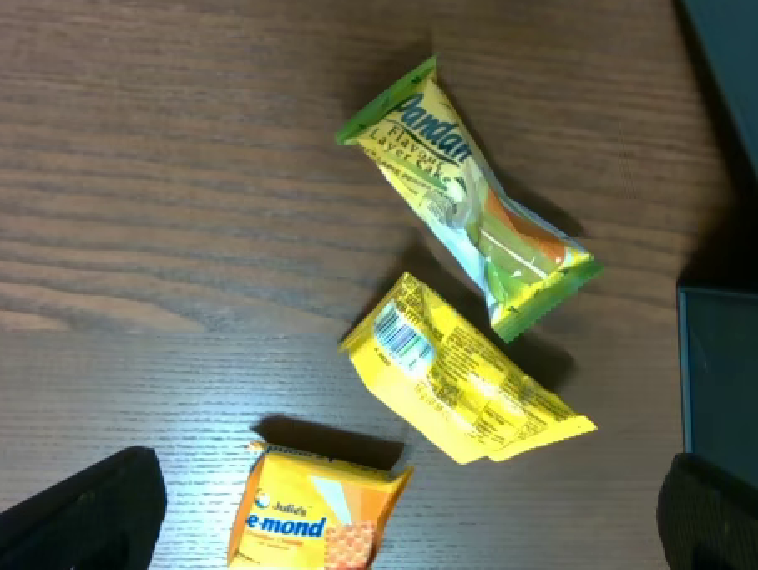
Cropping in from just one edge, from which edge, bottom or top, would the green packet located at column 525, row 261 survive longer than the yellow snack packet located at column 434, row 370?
bottom

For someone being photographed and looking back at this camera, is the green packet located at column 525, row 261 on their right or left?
left

